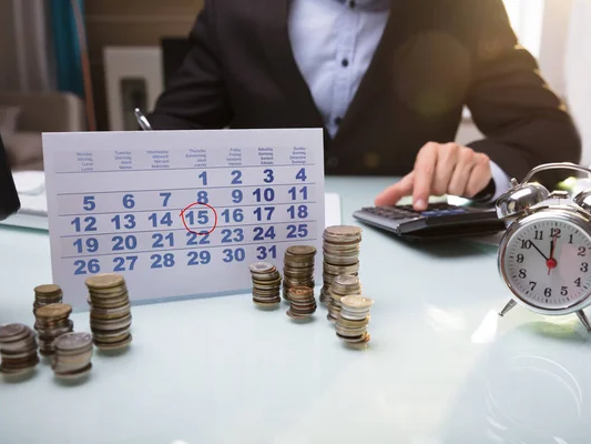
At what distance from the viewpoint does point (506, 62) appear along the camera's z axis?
1.52 meters

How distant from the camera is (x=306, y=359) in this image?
434 mm

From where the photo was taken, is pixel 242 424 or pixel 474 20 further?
pixel 474 20

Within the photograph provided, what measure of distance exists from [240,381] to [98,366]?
0.12 meters

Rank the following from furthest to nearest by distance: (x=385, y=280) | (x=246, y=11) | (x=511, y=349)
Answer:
1. (x=246, y=11)
2. (x=385, y=280)
3. (x=511, y=349)

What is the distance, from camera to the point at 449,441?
327mm

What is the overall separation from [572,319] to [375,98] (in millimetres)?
1116

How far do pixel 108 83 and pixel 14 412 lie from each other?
12.9 feet

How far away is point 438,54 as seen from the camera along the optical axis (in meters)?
1.60

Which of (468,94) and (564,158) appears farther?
(468,94)

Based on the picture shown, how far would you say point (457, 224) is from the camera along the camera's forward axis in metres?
0.72

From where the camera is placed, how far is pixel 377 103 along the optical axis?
1560 millimetres

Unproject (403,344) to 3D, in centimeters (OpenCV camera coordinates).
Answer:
(9, 11, 46)

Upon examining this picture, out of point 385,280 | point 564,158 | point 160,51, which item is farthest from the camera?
point 160,51

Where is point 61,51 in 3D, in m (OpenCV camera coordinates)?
(-1.81, -1.32, 4.12)

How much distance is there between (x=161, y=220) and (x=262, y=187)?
0.38ft

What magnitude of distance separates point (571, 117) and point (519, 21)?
1.77 metres

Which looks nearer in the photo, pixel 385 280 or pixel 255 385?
pixel 255 385

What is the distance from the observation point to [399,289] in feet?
1.95

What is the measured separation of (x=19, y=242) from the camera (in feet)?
2.57

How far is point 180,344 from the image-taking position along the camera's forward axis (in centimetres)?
47

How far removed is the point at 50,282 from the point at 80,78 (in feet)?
13.1

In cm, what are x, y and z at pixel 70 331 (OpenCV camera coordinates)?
(-19, 9, 45)
